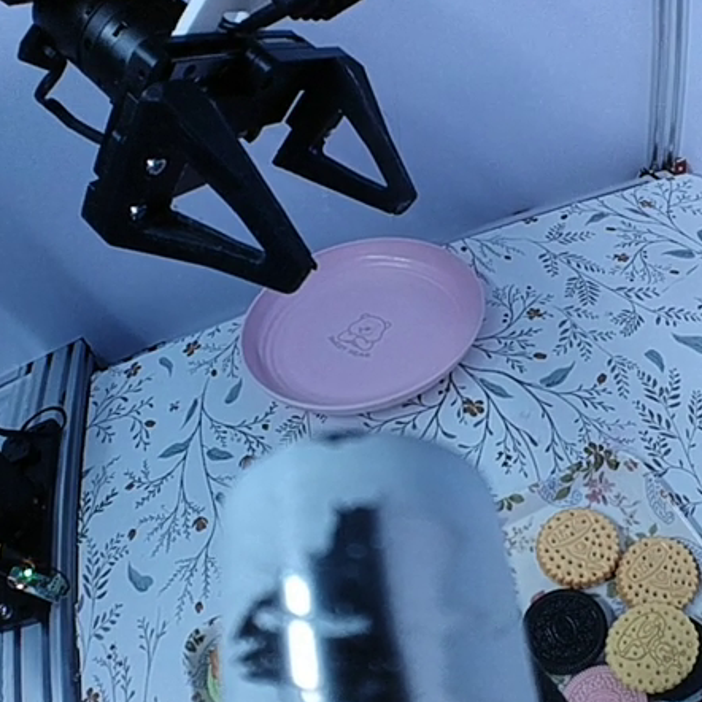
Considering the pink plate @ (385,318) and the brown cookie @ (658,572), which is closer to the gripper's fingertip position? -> brown cookie
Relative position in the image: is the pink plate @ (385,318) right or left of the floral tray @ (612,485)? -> left
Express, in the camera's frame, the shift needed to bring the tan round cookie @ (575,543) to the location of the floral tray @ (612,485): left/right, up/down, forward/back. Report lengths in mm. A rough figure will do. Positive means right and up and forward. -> (34, 26, 31)
